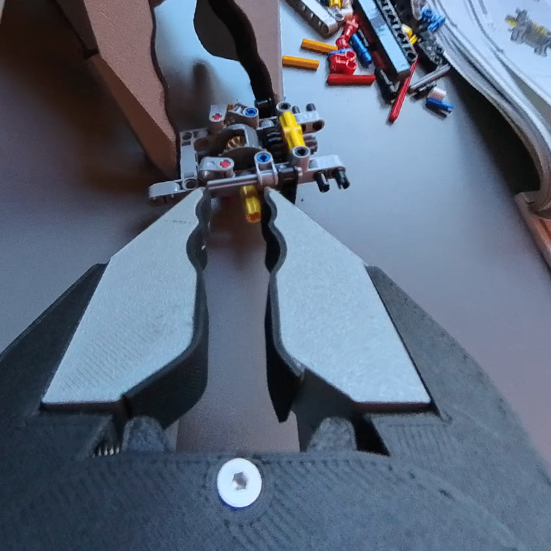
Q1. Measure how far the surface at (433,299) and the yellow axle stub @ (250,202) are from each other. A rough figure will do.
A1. 10 cm.

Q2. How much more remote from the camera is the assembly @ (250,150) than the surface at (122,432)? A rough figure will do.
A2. 9 cm.

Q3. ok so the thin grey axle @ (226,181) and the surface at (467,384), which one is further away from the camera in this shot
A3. The thin grey axle @ (226,181).

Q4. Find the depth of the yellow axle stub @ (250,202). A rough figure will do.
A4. 15 cm.

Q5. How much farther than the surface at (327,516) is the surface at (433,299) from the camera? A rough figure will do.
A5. 14 cm.

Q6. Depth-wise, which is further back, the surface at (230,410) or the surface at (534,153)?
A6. The surface at (534,153).

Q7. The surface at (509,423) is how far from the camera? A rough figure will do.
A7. 7 cm.

